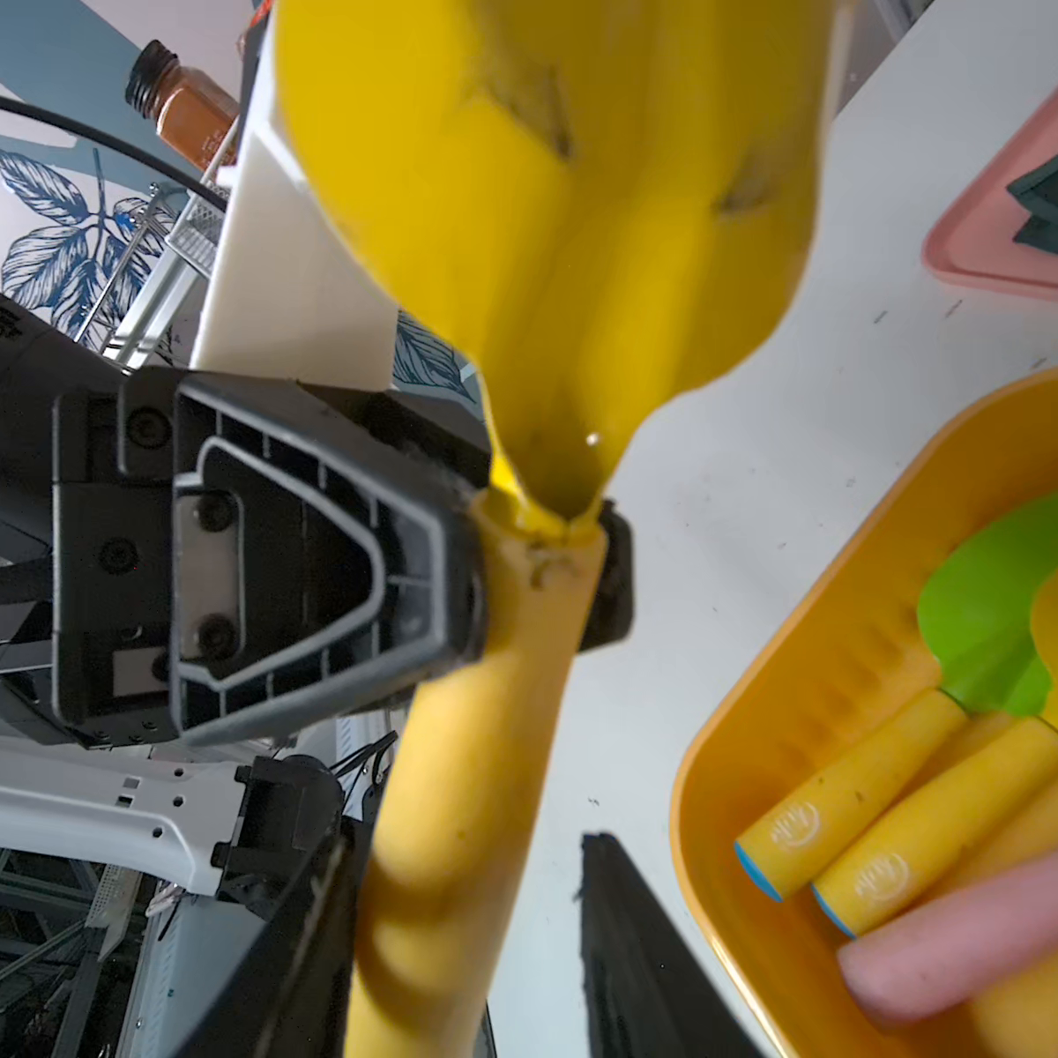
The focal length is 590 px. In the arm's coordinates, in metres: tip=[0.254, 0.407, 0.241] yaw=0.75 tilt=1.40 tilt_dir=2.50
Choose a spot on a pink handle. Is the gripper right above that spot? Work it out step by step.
Pink handle: at (949, 949)
Spot straight below the gripper: below the picture
Error right in the picture ≈ 0.022 m
Error up in the picture ≈ 0.026 m
Picture right, in the arm's axes = (cos(yaw), sin(yaw)) = (cos(0.75), sin(0.75)) = (0.732, 0.682)
Picture up, in the arm's axes = (-sin(yaw), cos(yaw)) = (-0.682, 0.732)
Move = error right × picture right + error up × picture up = 0.022 × (0.732, 0.682) + 0.026 × (-0.682, 0.732) = (-0.002, 0.034) m
Goal = tip + move = (0.254, 0.407) + (-0.002, 0.034) = (0.252, 0.441) m
Distance to move = √((-0.002)² + 0.034²) = 0.034 m
Lined up (within 0.02 m)? 0.034 ≥ 0.02, so no
